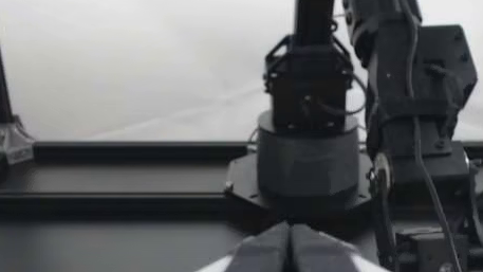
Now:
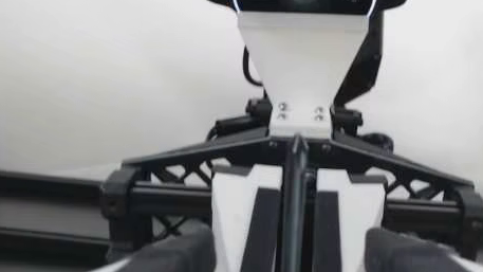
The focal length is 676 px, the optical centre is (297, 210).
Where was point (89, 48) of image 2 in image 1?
[104, 17]
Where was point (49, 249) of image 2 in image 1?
[94, 207]
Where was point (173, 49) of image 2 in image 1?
[182, 8]
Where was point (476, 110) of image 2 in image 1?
[474, 34]
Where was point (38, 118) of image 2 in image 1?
[66, 88]
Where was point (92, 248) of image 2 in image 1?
[132, 202]
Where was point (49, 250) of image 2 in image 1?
[94, 208]
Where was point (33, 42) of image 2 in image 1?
[52, 19]
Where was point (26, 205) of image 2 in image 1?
[68, 170]
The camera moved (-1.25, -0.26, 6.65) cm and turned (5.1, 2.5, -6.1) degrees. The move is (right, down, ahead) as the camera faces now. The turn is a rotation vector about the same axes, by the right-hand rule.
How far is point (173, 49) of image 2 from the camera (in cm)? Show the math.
Same point in image 1: (182, 8)
Lens distortion: small
Corrected for the turn = (182, 8) rotated by (-5.1, -2.5, 6.1) degrees = (173, 58)
Disparity in y = 58 − 49 = 9 px, too small to triangulate
Estimated depth ≈ 90.6 cm
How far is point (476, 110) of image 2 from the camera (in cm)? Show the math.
Same point in image 1: (474, 34)
Lens distortion: small
Corrected for the turn = (474, 34) rotated by (-5.1, -2.5, 6.1) degrees = (454, 116)
Disparity in x = 454 − 476 = -22 px
Pixels from centre = 454 − 297 = 157 px
Depth = (focal length × move right − pixels from centre × move ahead) ÷ disparity = (676 × (-1.25) − 157 × 6.65) ÷ (-22) = (-845 − 1044.05) ÷ (-22) = -1889.05 ÷ (-22) = 85.9 cm
